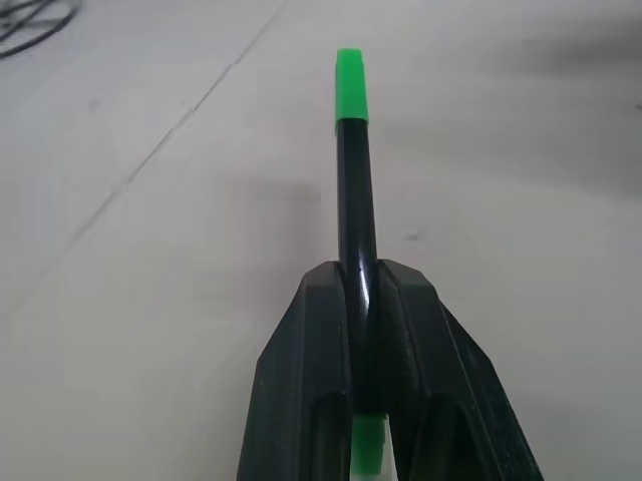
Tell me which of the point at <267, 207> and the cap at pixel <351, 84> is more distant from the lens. The point at <267, 207> is farther.
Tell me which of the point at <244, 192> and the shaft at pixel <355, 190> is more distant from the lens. The point at <244, 192> is farther.
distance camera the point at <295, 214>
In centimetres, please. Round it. It's 18 centimetres away.
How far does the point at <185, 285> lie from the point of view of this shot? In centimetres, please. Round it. Estimated at 17 centimetres.
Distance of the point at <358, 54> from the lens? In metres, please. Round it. Maybe 0.13 metres.
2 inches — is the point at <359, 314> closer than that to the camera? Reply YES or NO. NO
